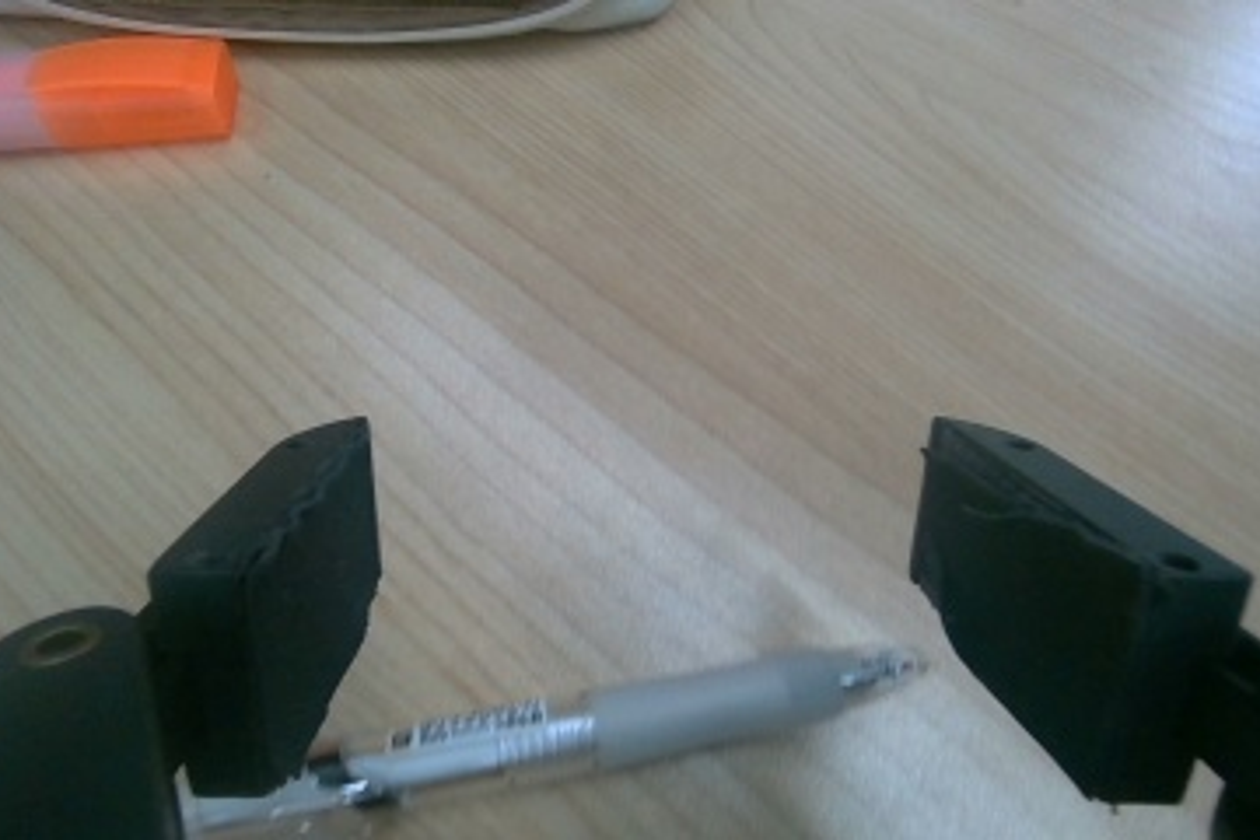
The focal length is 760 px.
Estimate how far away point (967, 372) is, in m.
0.153
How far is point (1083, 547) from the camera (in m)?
0.068
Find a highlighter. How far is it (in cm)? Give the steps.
Position in the image: (33, 96)
Endpoints: (33, 54), (40, 148)
Apparent size = sqrt((40 - 33)^2 + (148 - 54)^2) = 94 px
Real size ≈ 2.1 cm
Depth = focal length * real size / apparent size = 760 * 2.1 / 94 = 17.0 cm
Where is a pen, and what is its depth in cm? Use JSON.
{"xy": [610, 722], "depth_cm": 11.4}
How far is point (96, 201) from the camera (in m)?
0.172
